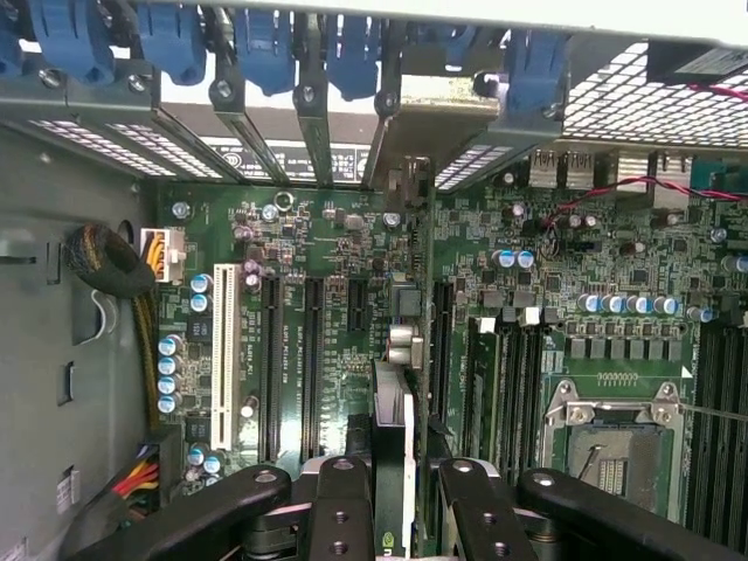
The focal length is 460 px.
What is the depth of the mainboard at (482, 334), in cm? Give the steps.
True size ≈ 27.4 cm
Edge pixels: (159, 315), (700, 348)
Apparent size = sqrt((700 - 159)^2 + (348 - 315)^2) = 542 px
Distance = focal length * true size / apparent size = 460 * 27.4 / 542 = 23.3 cm
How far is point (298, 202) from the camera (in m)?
0.22
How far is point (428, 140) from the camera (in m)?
0.13
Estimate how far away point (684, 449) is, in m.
0.24
